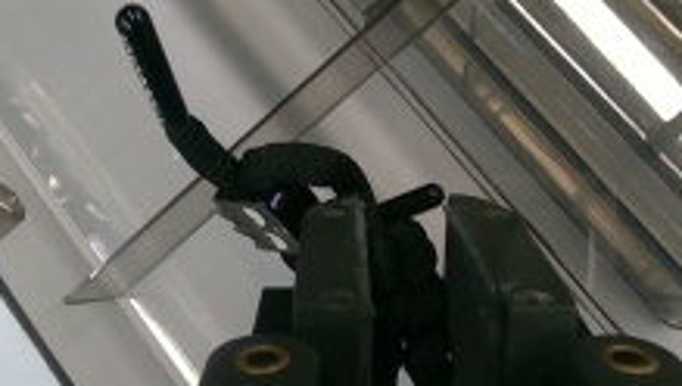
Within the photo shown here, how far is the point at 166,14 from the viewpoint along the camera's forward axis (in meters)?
0.20

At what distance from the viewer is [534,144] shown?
0.582ft

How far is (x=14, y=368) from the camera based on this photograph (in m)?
0.20

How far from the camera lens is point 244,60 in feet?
0.64

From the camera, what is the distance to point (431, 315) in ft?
0.32

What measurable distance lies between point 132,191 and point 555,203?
11.8 cm

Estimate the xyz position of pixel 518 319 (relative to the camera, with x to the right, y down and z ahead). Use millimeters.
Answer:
(19, 14, 73)

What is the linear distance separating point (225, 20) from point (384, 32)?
0.10 metres

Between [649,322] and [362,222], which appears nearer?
[362,222]

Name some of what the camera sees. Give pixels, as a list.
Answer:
- black cord (409, 312)
- coiled black cable (275, 175)

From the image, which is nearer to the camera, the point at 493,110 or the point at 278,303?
the point at 278,303

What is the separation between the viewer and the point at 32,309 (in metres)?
0.11

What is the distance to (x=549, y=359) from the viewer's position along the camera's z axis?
2.93 inches

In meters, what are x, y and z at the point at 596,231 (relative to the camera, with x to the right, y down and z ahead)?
(0.065, 0.010, 0.172)

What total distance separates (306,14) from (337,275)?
5.04 inches

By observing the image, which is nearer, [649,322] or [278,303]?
[278,303]

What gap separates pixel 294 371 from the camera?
0.225 ft
